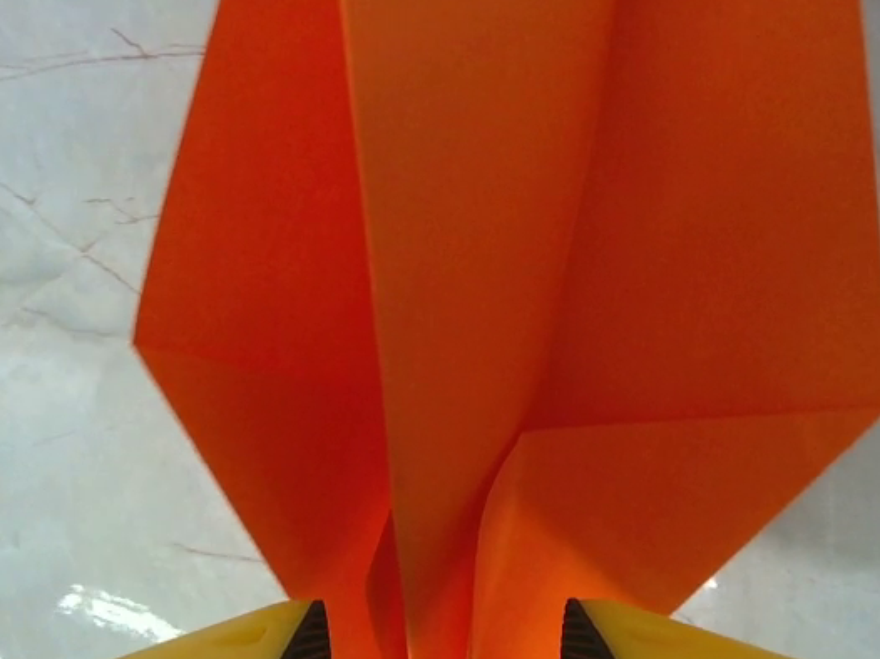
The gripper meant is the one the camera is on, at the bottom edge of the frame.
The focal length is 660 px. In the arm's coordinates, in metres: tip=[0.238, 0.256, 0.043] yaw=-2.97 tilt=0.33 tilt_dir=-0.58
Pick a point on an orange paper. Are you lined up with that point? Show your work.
Orange paper: pixel (511, 323)
Going straight down, the gripper lands at: (469, 571)
Gap right in the image: about 0.006 m
Gap up in the image: about 0.041 m
Image right, in the arm's axes = (cos(yaw), sin(yaw)) = (cos(-2.97), sin(-2.97)) = (-0.985, -0.171)
Image up, in the arm's axes = (-sin(yaw), cos(yaw)) = (0.171, -0.985)
Move = gap right * image right + gap up * image up = 0.006 * (-0.985, -0.171) + 0.041 * (0.171, -0.985) = (0.001, -0.041) m
New position = tip + move = (0.238, 0.256) + (0.001, -0.041) = (0.239, 0.215) m
Distance to move = sqrt(0.001^2 + (-0.041)^2) = 0.041 m
Lined up (within 0.02 m)? 0.041 >= 0.02, so no
